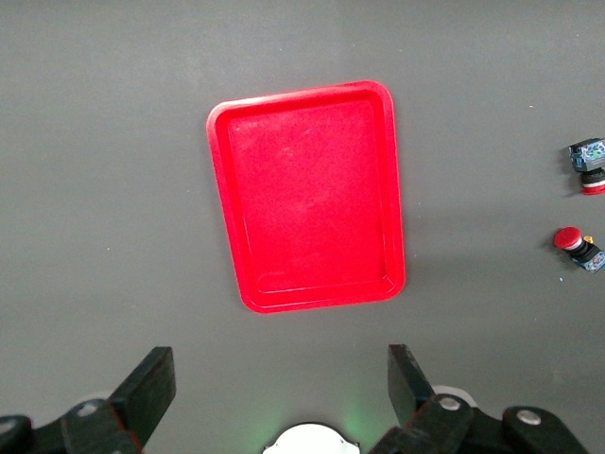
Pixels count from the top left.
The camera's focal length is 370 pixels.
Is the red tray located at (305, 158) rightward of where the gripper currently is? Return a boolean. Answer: True
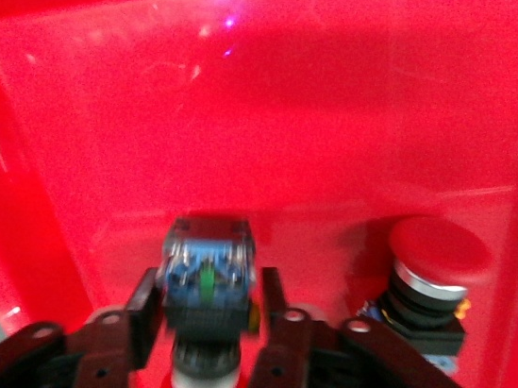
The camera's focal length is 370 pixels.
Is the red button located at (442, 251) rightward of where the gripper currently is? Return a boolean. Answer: True
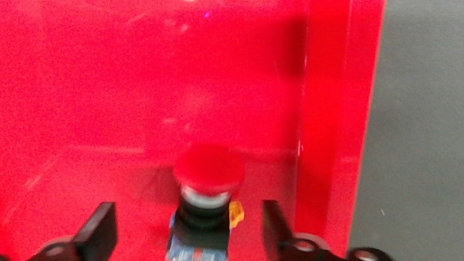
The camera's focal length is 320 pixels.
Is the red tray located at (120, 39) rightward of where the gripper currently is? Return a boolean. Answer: False
